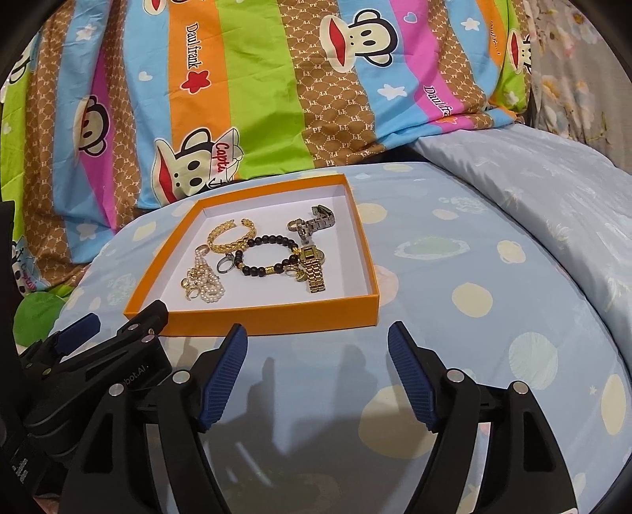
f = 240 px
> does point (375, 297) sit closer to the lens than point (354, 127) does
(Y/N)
Y.
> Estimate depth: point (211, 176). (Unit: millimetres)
446 millimeters.
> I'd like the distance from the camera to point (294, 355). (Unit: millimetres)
153 millimeters.
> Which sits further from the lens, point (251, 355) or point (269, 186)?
Point (269, 186).
